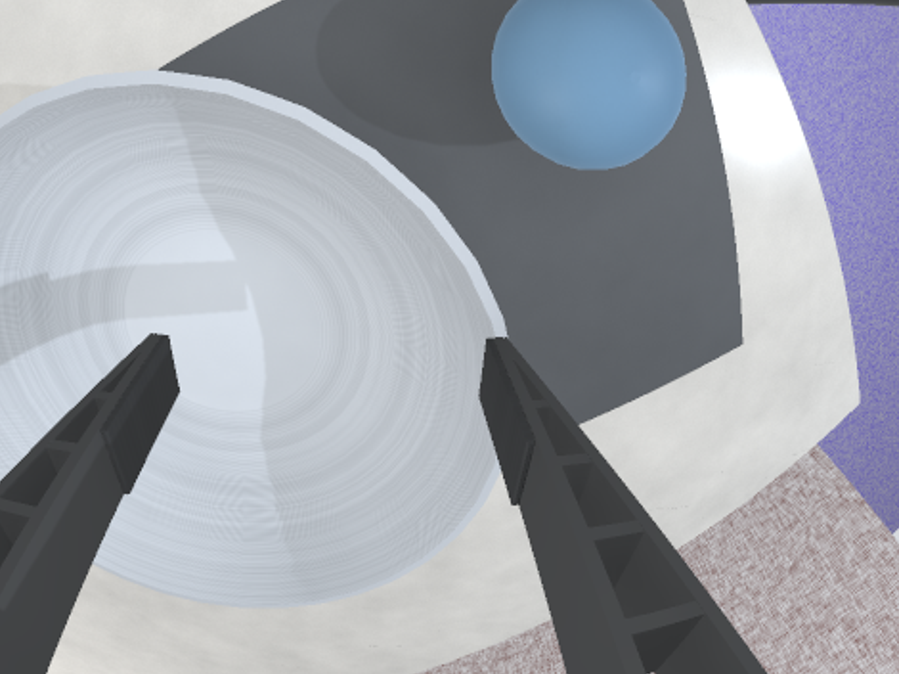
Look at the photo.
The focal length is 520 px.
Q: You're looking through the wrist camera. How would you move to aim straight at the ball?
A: 6 cm right and 7 cm up
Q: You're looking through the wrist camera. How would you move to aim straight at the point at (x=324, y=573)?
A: 1 cm left and 11 cm down
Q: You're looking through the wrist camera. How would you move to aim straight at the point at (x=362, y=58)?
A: 1 cm right and 7 cm up
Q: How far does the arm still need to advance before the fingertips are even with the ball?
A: 1 cm
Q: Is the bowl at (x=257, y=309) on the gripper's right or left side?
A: left
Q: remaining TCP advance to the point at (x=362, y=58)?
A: 6 cm
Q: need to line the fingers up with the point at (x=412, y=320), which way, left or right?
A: right
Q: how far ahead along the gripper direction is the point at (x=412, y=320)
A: 4 cm
